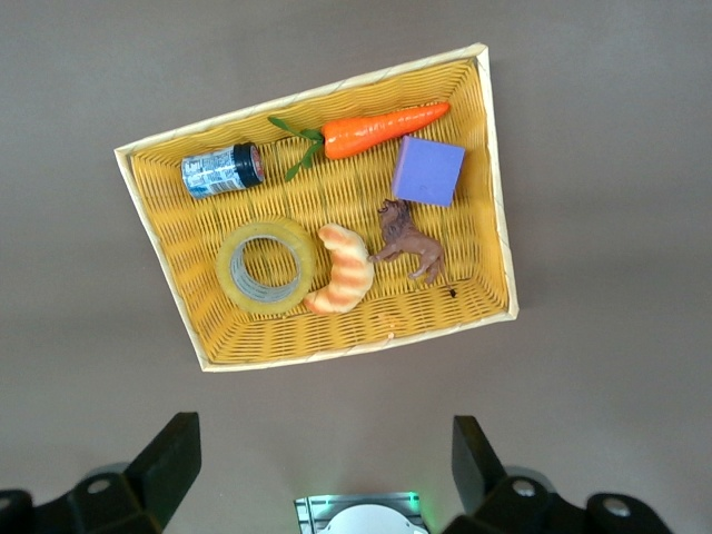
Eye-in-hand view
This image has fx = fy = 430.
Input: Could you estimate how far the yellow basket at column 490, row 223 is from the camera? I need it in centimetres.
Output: 46.4
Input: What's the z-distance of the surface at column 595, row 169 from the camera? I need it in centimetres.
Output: 48.8
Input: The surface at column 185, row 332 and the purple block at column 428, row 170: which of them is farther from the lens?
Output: surface at column 185, row 332
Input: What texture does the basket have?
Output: It has a woven wicker texture.
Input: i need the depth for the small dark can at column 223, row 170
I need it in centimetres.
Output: 45.9
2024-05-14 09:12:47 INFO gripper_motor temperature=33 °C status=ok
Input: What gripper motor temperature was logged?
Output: The logged gripper motor temperature was 33 °C.
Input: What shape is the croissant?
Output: It is curved like a crescent.
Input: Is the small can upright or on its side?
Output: On its side
